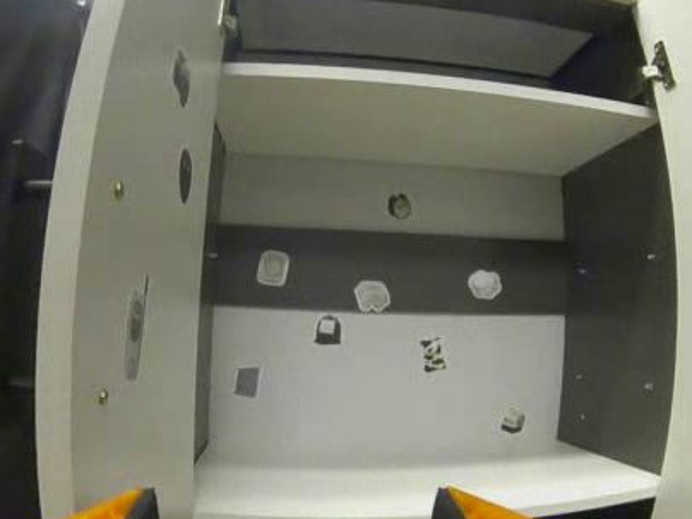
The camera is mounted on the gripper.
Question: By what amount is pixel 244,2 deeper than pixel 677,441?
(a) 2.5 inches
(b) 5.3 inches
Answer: b

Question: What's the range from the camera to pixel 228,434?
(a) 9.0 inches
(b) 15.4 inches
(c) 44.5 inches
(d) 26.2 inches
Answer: d

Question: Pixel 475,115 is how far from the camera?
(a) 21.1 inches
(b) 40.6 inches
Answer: a

